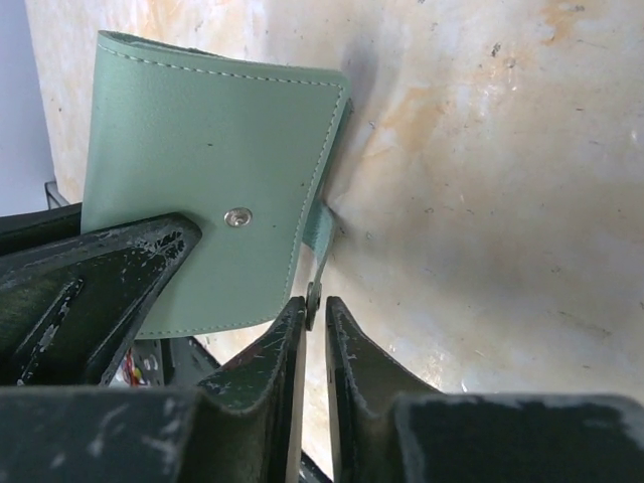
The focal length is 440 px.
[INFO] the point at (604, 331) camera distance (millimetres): 105
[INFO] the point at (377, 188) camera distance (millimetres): 151
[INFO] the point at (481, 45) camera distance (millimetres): 113
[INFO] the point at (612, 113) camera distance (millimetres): 94
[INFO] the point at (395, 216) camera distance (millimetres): 148
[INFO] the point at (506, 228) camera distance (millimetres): 119
